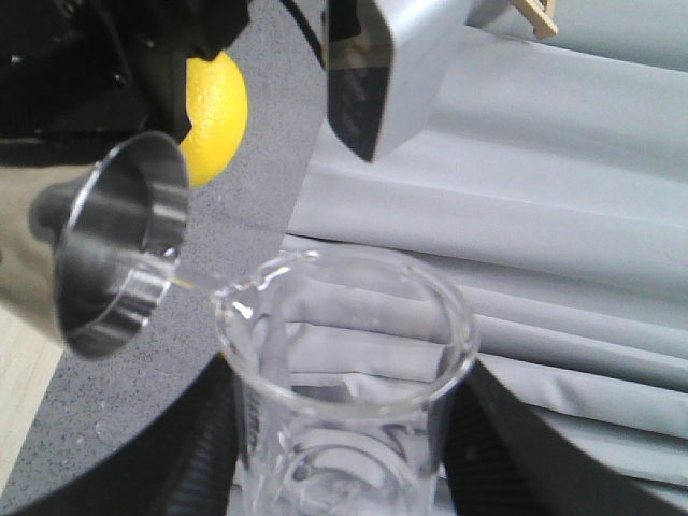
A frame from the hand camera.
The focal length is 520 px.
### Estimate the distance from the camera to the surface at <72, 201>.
Approximately 86 millimetres.

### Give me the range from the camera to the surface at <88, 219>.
Its depth is about 113 millimetres.

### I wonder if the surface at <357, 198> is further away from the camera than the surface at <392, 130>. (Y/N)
Y

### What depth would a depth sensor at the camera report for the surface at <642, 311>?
Maybe 624 millimetres.

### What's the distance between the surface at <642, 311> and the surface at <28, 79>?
Around 667 millimetres, point to point.

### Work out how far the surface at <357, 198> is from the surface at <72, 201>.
About 594 millimetres, straight-line.

